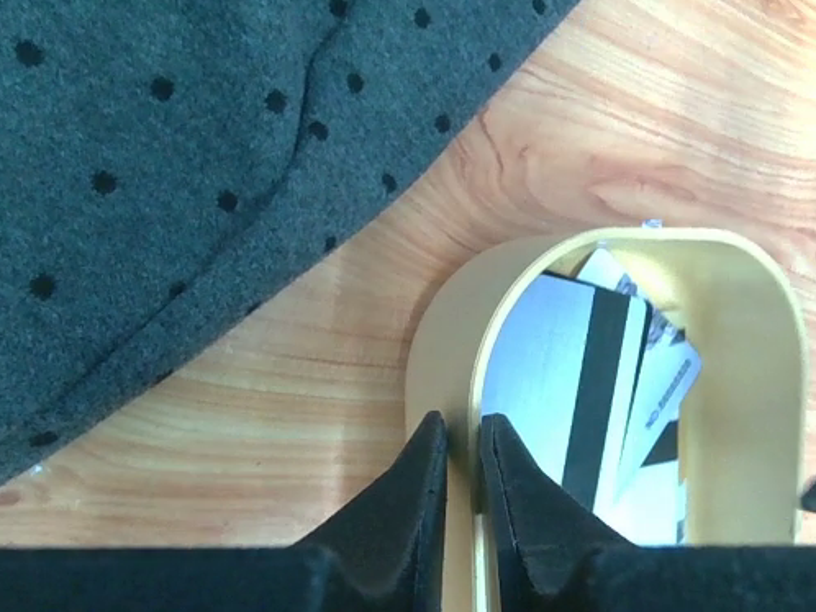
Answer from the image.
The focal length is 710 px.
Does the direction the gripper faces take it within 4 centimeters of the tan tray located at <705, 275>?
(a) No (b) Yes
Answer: (a) No
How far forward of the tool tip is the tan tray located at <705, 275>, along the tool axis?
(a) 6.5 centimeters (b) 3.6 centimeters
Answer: (a) 6.5 centimeters
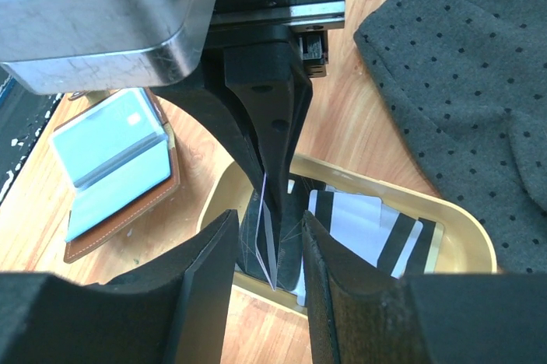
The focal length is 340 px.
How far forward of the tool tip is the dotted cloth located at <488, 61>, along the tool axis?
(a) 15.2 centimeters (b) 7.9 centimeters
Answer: (a) 15.2 centimeters
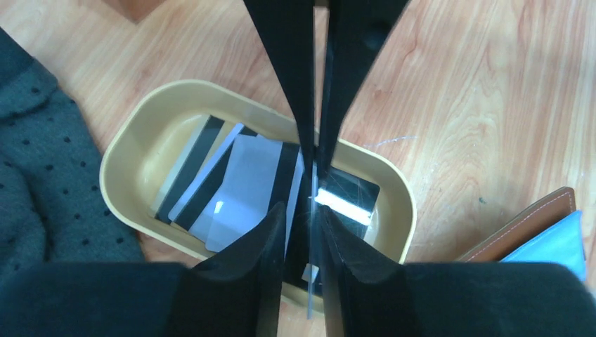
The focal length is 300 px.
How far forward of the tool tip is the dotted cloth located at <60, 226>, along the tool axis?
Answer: 1.7 centimeters
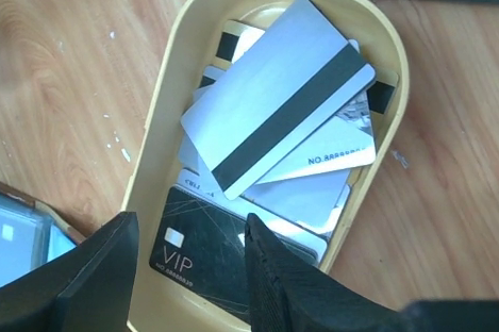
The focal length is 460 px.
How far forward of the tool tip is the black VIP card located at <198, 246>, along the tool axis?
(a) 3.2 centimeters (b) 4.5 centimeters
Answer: (b) 4.5 centimeters
